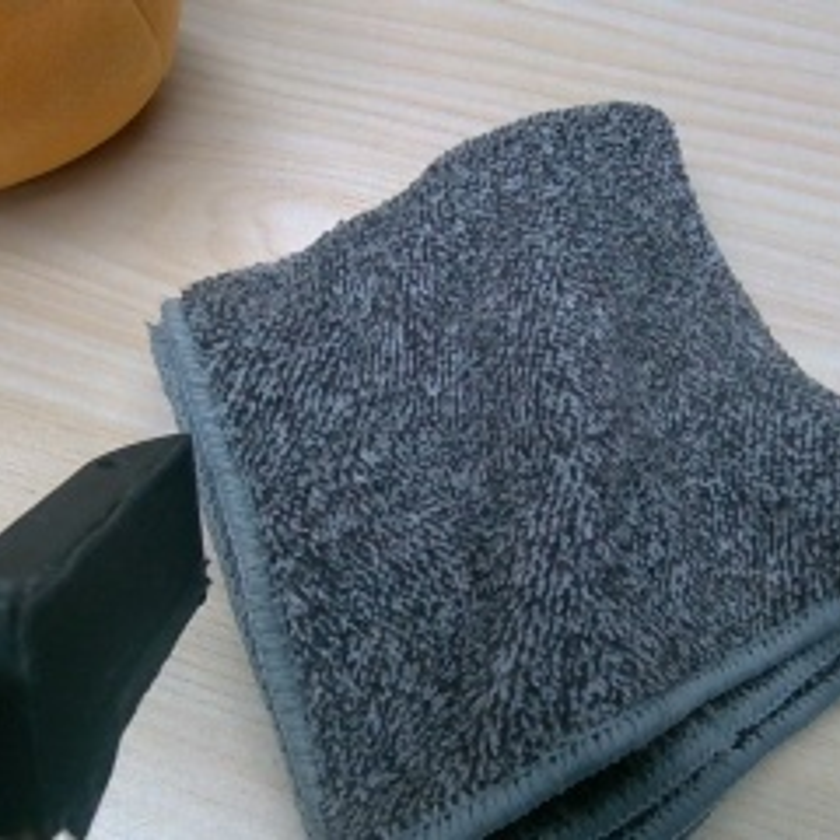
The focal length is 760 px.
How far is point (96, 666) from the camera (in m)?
0.07
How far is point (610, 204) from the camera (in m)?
0.17
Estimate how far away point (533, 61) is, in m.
0.23
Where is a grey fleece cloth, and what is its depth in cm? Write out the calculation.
Position in the image: (530, 453)
Edges: (232, 598), (837, 399)
Apparent size = sqrt((837 - 232)**2 + (598 - 399)**2) = 637 px
True size ~ 12.7 cm
Depth = focal length * true size / apparent size = 760 * 12.7 / 637 = 15.2 cm
